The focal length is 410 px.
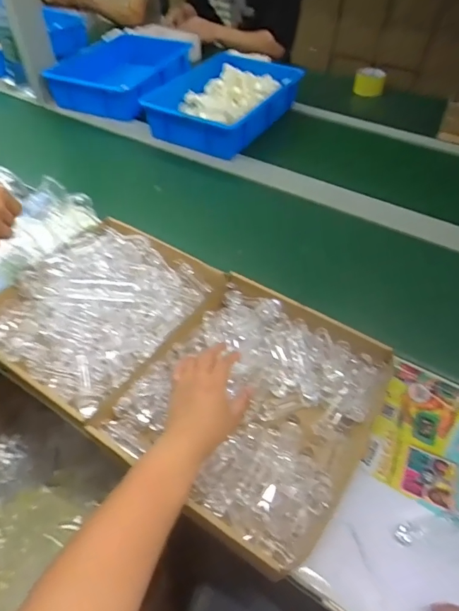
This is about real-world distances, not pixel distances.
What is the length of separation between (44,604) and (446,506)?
0.43m

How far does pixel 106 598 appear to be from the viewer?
1.171 ft

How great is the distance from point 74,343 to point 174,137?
682mm

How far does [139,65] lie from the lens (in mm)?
1276

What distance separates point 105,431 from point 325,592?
301mm

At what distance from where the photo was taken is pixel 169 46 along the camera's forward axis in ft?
4.29

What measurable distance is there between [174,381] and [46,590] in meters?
0.24

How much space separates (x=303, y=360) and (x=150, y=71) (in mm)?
1046

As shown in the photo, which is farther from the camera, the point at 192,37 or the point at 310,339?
the point at 192,37

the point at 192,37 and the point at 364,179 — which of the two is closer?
the point at 364,179

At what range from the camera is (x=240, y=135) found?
39.16 inches

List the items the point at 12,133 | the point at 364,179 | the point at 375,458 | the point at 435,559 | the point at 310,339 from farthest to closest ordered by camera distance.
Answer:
the point at 12,133, the point at 364,179, the point at 310,339, the point at 375,458, the point at 435,559

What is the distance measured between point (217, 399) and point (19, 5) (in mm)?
1159

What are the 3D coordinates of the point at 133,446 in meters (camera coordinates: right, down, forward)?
(-0.114, 0.169, 0.490)

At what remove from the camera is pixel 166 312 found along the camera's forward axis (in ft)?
2.03

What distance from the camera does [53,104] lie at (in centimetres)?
118.6

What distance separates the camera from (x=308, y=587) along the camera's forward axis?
438 mm

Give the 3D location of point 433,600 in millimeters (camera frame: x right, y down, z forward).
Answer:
(216, 312, 435)

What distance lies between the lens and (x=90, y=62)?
132.8 centimetres

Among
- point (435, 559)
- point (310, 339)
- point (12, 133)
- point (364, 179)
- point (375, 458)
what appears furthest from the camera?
point (12, 133)

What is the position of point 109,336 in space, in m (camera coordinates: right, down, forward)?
(-0.171, 0.045, 0.587)

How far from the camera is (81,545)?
0.38m

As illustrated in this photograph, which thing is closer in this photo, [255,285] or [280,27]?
[255,285]
